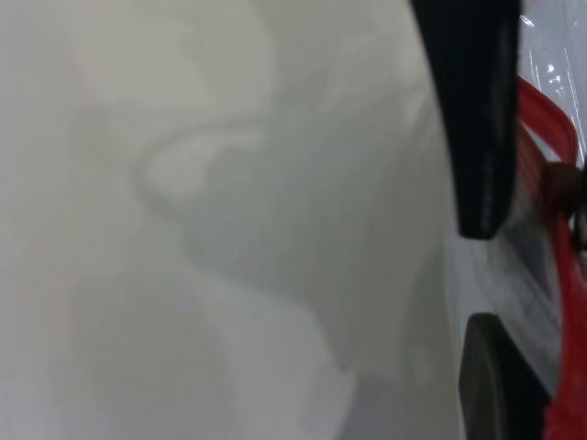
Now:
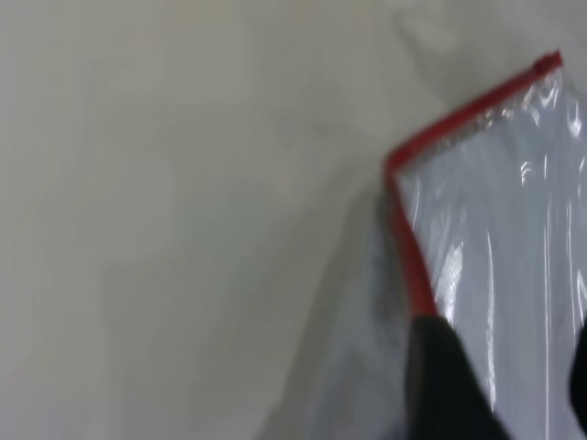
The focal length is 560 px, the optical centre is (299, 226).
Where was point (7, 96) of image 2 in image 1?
out of view
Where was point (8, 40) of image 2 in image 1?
out of view
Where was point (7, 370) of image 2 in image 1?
out of view
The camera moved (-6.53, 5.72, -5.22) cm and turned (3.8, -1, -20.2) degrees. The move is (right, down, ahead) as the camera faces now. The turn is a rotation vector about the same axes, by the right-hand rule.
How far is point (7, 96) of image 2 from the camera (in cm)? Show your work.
Same point in image 1: out of view, so can't triangulate
Estimated depth ≈ 27.1 cm
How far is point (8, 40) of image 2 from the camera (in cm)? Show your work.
Same point in image 1: out of view, so can't triangulate
Estimated depth ≈ 28.2 cm
